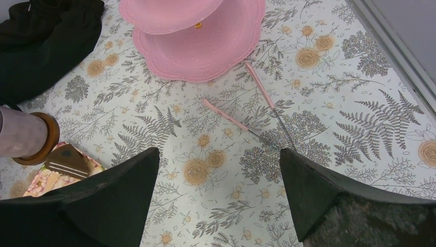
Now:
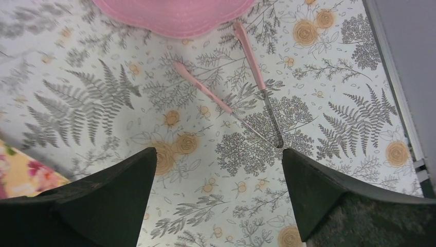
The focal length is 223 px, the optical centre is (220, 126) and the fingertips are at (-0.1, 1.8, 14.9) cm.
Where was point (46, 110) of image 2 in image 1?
[124, 143]
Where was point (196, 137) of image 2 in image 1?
[223, 153]
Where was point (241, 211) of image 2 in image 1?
[267, 215]
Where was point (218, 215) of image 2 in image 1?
[246, 219]
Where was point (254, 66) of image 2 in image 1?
[263, 92]
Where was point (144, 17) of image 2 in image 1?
[180, 72]
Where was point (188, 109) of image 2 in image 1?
[215, 132]
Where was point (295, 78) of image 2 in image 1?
[303, 95]
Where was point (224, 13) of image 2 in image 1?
[235, 58]
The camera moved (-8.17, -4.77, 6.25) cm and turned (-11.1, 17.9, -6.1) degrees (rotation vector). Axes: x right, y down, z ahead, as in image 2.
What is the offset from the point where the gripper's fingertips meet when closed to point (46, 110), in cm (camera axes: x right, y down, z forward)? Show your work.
Match in image 1: (124, 143)
Lens distortion: small
Without the rotation = (124, 143) rotated by (11.1, -17.9, 6.1) degrees = (24, 81)
Disparity in y = 81 − 110 = -29 px
Pixels from centre = 81 − 126 = -45 px
Depth = (focal length × move down − pixels from centre × move ahead) ÷ disparity = (223 × (-4.77) − (-45) × 6.25) ÷ (-29) = (-1063.71 − (-281.25)) ÷ (-29) = -782.46 ÷ (-29) = 27.0 cm
Right of the camera ≈ -21.3 cm
Down from the camera ≈ -1.9 cm
Offset = (right, down, depth) − fingertips = (-21.3, -1.9, 27.0) − (-0.1, 1.8, 14.9) = (-21.2, -3.7, 12.1) cm
Between the fingers? no
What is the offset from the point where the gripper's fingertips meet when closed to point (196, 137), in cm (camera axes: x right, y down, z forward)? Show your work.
Match in image 1: (223, 153)
Lens distortion: small
Without the rotation = (223, 153) rotated by (11.1, -17.9, 6.1) degrees = (151, 106)
Disparity in x = 151 − 196 = -45 px
Pixels from centre = 151 − 220 = -69 px
Depth = (focal length × move right − pixels from centre × move ahead) ÷ disparity = (223 × (-8.17) − (-69) × 6.25) ÷ (-45) = (-1821.91 − (-431.25)) ÷ (-45) = -1390.66 ÷ (-45) = 30.9 cm
Right of the camera = (x − centre x) × depth ÷ focal length = (196 − 220) × 30.9 ÷ 223 = -3.3 cm
Down from the camera = (y − centre y) × depth ÷ focal length = (137 − 126) × 30.9 ÷ 223 = 1.5 cm
Offset = (right, down, depth) − fingertips = (-3.3, 1.5, 30.9) − (-0.1, 1.8, 14.9) = (-3.2, -0.3, 16.0) cm
Between the fingers? no
